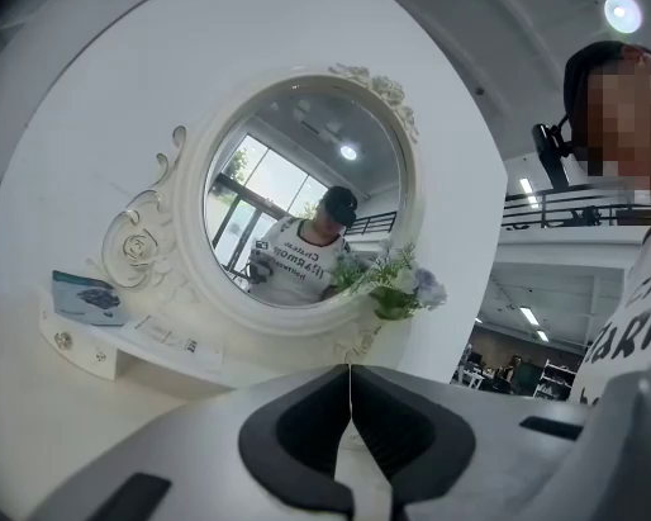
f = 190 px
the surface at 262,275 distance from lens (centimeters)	38.2
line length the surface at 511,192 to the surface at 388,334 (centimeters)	562.2
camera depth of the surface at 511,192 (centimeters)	334.2
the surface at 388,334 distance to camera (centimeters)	35.9
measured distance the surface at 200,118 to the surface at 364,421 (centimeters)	48.4
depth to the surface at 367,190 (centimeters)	46.6
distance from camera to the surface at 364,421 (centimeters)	8.3
